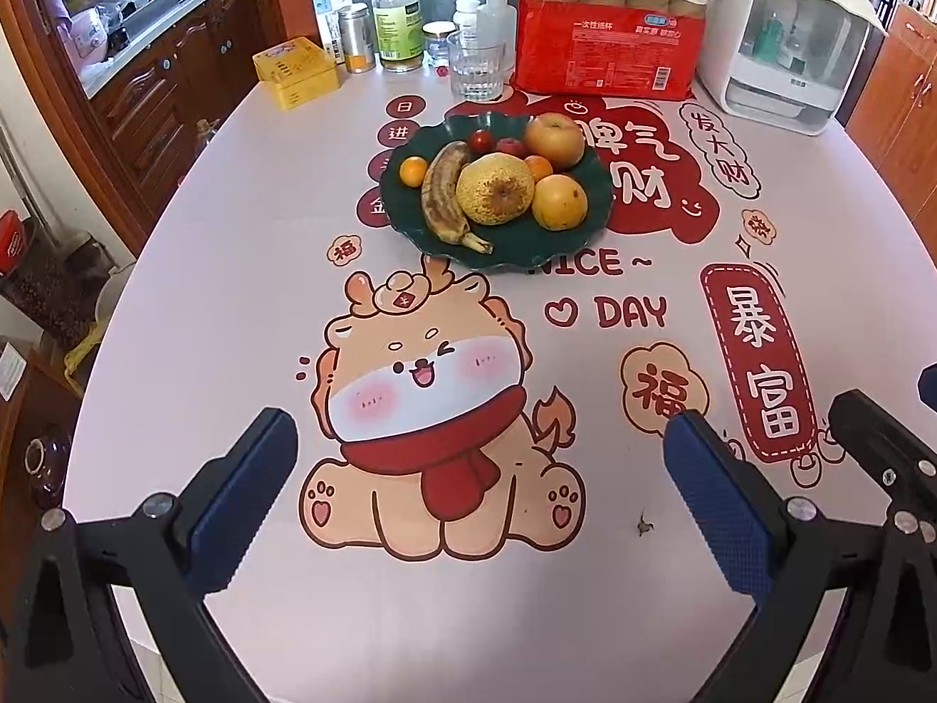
Query: What would you say the width of the apple at <555, 135> is?
Result: 68 millimeters
Query: Report the point-to-point distance between the apple at <555, 135> and the dark green plate at <522, 245>.
Result: 128 millimeters
